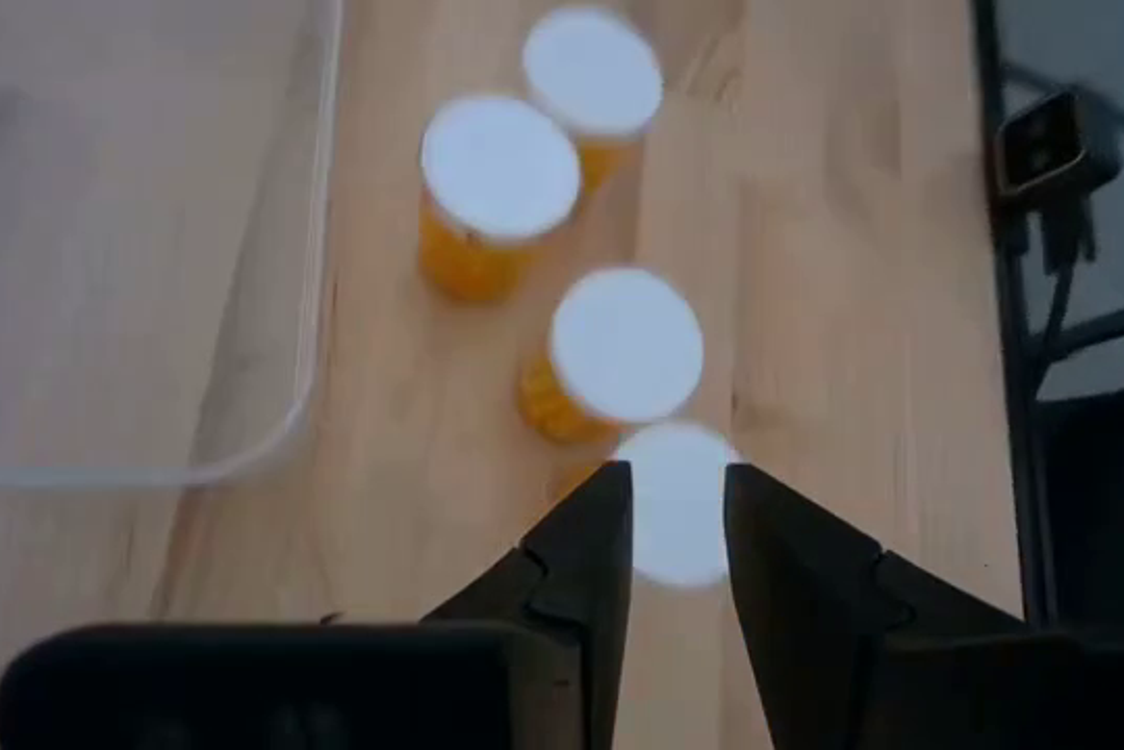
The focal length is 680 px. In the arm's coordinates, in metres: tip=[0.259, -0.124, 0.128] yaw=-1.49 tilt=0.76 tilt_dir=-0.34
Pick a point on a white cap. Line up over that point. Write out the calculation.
White cap: at (500, 163)
Spot straight below the gripper: (510, 560)
Error right in the image ~ -0.024 m
Error up in the image ~ 0.102 m
Image right, in the arm's axes = (cos(yaw), sin(yaw)) = (cos(-1.49), sin(-1.49)) = (0.081, -0.997)
Image up, in the arm's axes = (-sin(yaw), cos(yaw)) = (0.997, 0.081)
Move = error right * image right + error up * image up = -0.024 * (0.081, -0.997) + 0.102 * (0.997, 0.081) = (0.100, 0.032) m
Target = tip + move = (0.259, -0.124) + (0.100, 0.032) = (0.359, -0.092) m
Distance to move = sqrt(0.100**2 + 0.032**2) = 0.105 m
Already lined up (within 0.02 m)? 0.105 >= 0.02, so no
